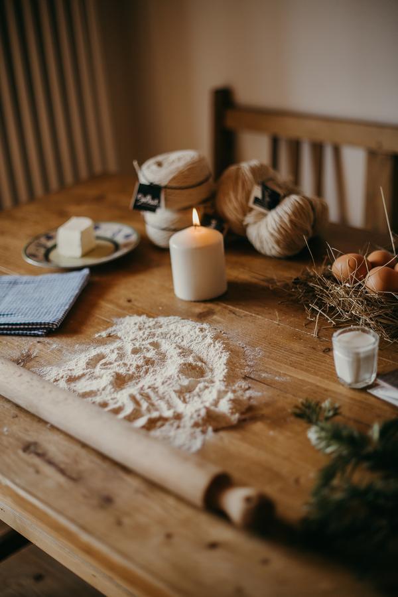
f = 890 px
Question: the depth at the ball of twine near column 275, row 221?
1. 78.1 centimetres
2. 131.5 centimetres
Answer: 2.

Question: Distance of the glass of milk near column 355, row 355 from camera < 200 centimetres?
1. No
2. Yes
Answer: 2.

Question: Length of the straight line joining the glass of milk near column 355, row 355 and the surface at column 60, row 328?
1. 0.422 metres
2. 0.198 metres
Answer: 1.

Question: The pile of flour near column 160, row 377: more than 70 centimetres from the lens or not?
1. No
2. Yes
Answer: 2.

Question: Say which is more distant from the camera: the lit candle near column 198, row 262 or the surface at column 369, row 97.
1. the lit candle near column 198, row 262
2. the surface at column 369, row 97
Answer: 2.

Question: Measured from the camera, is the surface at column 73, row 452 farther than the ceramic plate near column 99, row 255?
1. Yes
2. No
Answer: 2.

